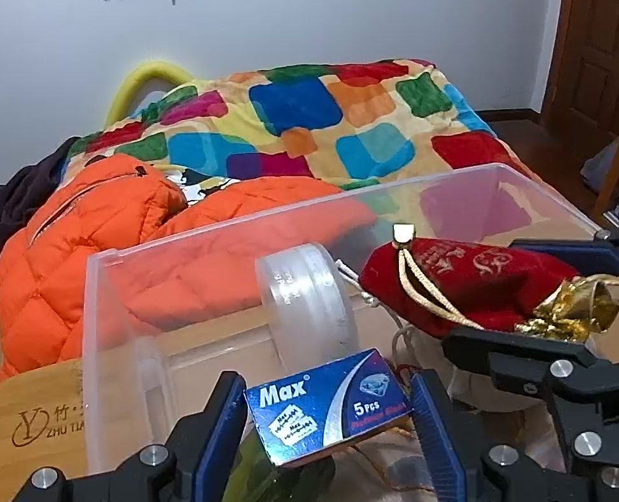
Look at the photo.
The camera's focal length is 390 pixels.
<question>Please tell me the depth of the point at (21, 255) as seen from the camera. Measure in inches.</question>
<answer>It's roughly 12.2 in from the lens.</answer>
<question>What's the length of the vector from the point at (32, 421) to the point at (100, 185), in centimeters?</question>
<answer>Straight line: 23.6 cm.</answer>
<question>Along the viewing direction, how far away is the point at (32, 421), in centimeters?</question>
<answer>It's about 17.5 cm away.</answer>
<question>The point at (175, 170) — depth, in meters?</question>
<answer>About 0.541 m.</answer>
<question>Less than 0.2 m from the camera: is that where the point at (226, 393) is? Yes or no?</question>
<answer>yes</answer>
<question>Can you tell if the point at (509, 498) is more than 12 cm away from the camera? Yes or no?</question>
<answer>no</answer>
